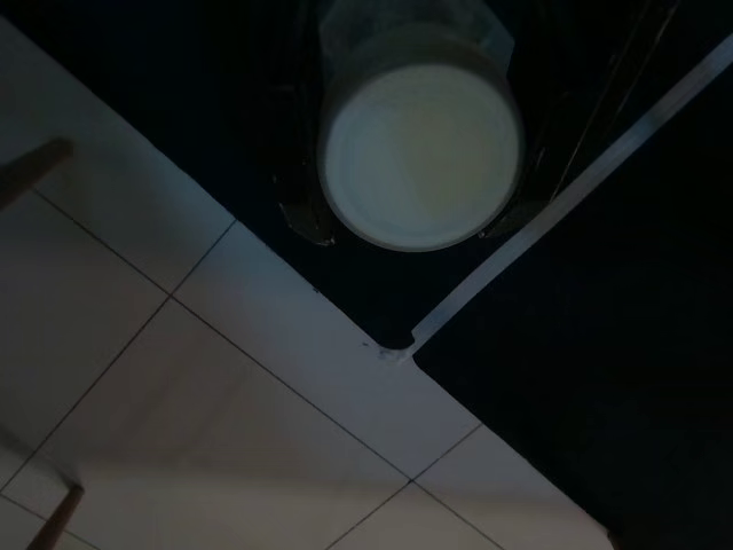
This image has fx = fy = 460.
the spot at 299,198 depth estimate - 8.0 cm
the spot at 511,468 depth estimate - 94.9 cm
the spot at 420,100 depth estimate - 6.7 cm
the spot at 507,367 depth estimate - 86.2 cm
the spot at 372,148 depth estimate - 7.0 cm
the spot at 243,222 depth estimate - 77.4 cm
